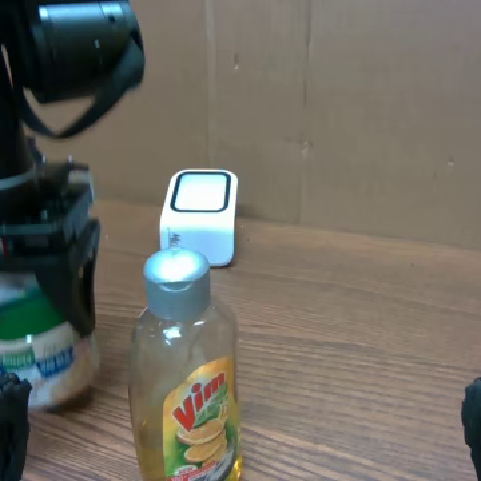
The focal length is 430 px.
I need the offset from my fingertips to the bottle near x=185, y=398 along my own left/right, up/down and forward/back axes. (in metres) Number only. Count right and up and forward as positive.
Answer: -0.037, -0.093, 0.093
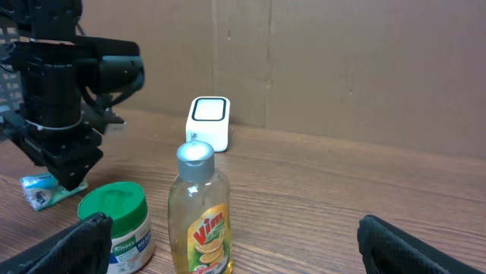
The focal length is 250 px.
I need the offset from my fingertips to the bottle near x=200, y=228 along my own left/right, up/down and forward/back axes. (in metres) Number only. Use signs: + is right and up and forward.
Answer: -0.037, -0.095, 0.093
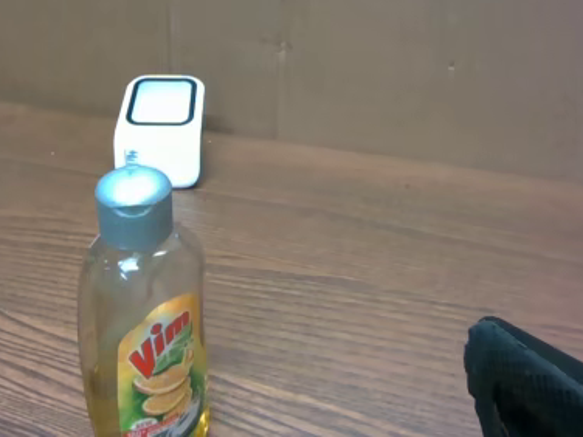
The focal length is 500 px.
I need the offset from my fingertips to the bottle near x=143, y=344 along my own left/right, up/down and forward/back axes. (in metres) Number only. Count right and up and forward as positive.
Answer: -0.037, -0.095, 0.093
